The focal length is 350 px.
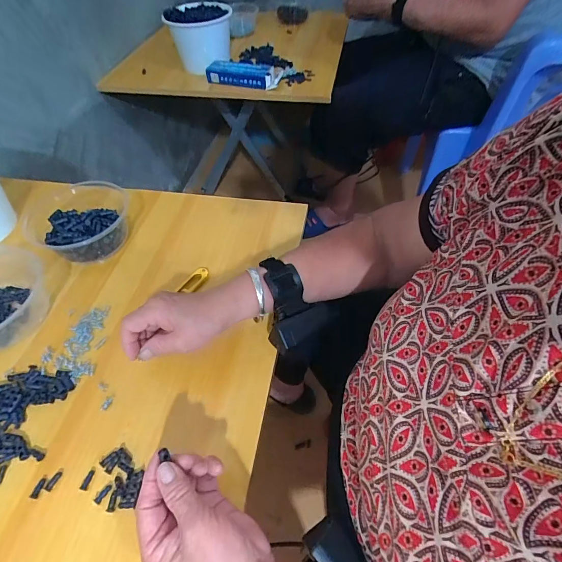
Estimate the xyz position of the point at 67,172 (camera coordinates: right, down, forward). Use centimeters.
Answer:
(-45.7, -23.3, 75.9)

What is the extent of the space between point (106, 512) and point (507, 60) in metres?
0.85

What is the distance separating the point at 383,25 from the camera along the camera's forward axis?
0.74 m

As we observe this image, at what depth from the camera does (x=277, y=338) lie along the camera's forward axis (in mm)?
366

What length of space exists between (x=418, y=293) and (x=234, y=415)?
0.707 feet

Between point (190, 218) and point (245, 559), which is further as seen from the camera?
point (190, 218)

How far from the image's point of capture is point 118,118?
35.39 inches

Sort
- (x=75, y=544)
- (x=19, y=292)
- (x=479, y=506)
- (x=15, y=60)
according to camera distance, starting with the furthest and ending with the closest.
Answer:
(x=15, y=60)
(x=19, y=292)
(x=75, y=544)
(x=479, y=506)

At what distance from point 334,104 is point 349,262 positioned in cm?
55.7

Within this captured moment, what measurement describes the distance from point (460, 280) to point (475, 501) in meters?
0.12

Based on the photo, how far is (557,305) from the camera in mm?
164

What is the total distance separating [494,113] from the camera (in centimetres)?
68.2

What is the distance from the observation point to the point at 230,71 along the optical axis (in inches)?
27.41

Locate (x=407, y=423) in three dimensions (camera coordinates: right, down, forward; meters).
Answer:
(0.084, 0.094, 0.234)

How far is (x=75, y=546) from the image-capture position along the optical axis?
0.29 meters

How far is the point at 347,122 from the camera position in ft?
2.72

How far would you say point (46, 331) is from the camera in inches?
16.47

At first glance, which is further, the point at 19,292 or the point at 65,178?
the point at 65,178

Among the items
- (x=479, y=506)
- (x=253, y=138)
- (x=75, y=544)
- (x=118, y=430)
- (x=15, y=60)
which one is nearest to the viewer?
(x=479, y=506)

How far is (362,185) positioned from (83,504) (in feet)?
3.68

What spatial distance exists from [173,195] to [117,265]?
0.15 m

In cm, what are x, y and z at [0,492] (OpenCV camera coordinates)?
(-25.1, 19.0, 31.7)

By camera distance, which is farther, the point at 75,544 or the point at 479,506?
the point at 75,544
